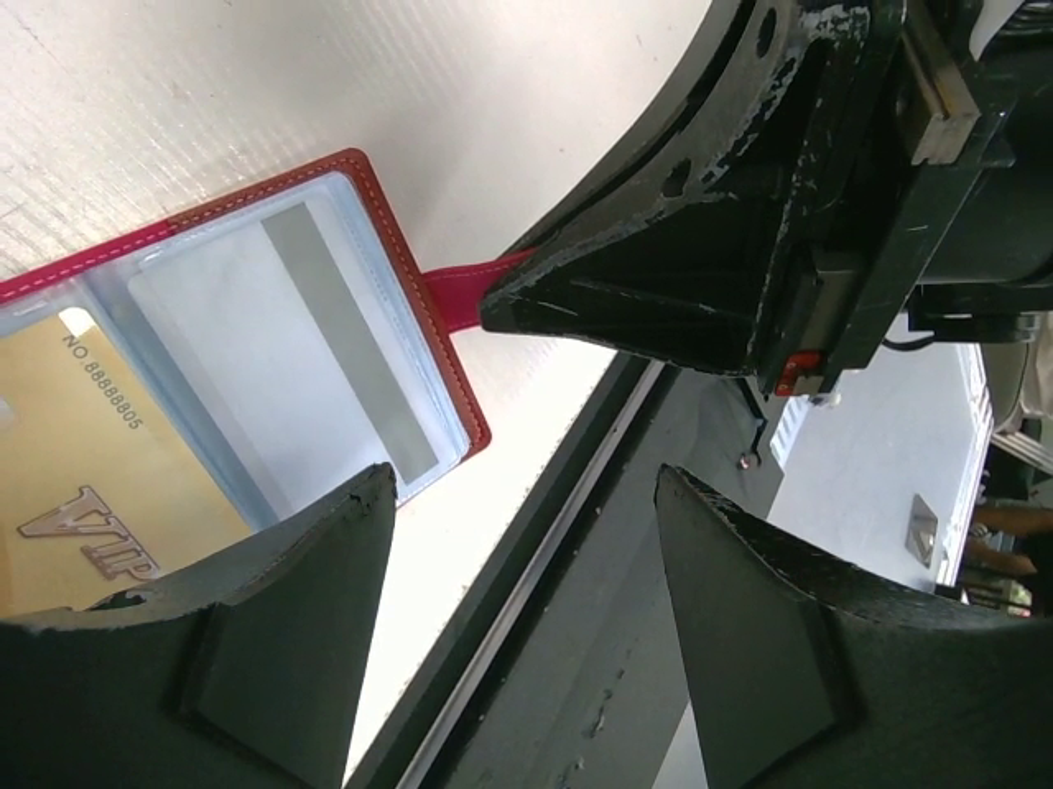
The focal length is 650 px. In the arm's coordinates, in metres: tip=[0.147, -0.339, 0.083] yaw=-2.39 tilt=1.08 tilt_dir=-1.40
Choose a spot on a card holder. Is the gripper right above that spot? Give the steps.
Card holder: pixel (250, 349)
Where the gripper would land: (374, 453)
Gap right in the image: about -0.036 m
Gap up in the image: about 0.031 m
Image right, in the arm's axes = (cos(yaw), sin(yaw)) = (cos(-2.39), sin(-2.39)) = (-0.731, -0.683)
Image up, in the arm's axes = (-sin(yaw), cos(yaw)) = (0.683, -0.731)
Move = gap right * image right + gap up * image up = -0.036 * (-0.731, -0.683) + 0.031 * (0.683, -0.731) = (0.047, 0.002) m
Goal = tip + move = (0.147, -0.339) + (0.047, 0.002) = (0.194, -0.337) m
Distance to move = sqrt(0.047^2 + 0.002^2) = 0.047 m
Lined up (within 0.02 m)? 0.047 >= 0.02, so no
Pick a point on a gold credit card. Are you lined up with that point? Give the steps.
Gold credit card: pixel (111, 508)
Where the gripper would land: (374, 453)
Gap right in the image: about -0.068 m
Gap up in the image: about -0.007 m
Image right, in the arm's axes = (cos(yaw), sin(yaw)) = (cos(-2.39), sin(-2.39)) = (-0.731, -0.683)
Image up, in the arm's axes = (-sin(yaw), cos(yaw)) = (0.683, -0.731)
Move = gap right * image right + gap up * image up = -0.068 * (-0.731, -0.683) + (-0.007) * (0.683, -0.731) = (0.045, 0.052) m
Goal = tip + move = (0.147, -0.339) + (0.045, 0.052) = (0.192, -0.287) m
Distance to move = sqrt(0.045^2 + 0.052^2) = 0.069 m
Lined up (within 0.02 m)? 0.069 >= 0.02, so no
